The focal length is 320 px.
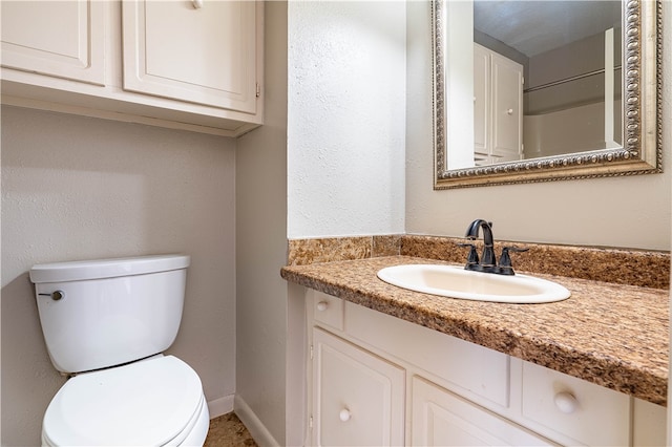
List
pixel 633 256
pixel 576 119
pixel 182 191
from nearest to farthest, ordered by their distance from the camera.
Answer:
pixel 633 256, pixel 576 119, pixel 182 191

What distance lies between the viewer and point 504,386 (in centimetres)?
60

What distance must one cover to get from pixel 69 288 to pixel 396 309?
1009mm

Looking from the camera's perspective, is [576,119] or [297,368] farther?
[297,368]

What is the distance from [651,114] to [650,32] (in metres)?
0.21

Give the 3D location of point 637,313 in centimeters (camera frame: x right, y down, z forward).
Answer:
(55, 16, 59)

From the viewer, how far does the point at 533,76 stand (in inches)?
40.9

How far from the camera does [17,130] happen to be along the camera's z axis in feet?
3.54

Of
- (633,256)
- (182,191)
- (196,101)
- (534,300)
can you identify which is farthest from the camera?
(182,191)

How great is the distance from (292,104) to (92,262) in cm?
86

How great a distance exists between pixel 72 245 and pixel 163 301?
39 centimetres

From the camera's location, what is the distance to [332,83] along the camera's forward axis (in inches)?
46.7

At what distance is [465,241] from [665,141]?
0.56 m

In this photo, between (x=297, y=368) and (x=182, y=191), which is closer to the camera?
(x=297, y=368)

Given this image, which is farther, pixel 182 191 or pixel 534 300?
pixel 182 191

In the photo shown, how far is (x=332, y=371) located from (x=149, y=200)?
99cm

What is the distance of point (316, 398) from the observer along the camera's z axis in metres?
1.08

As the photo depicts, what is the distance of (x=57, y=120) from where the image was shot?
1140 millimetres

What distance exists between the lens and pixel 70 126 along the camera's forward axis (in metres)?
1.16

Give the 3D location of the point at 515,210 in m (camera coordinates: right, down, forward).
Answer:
(0.59, -0.04, 1.06)

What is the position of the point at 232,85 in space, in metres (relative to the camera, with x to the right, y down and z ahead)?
(-0.38, -0.51, 1.18)

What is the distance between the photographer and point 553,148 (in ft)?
3.20

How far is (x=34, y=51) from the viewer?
894mm
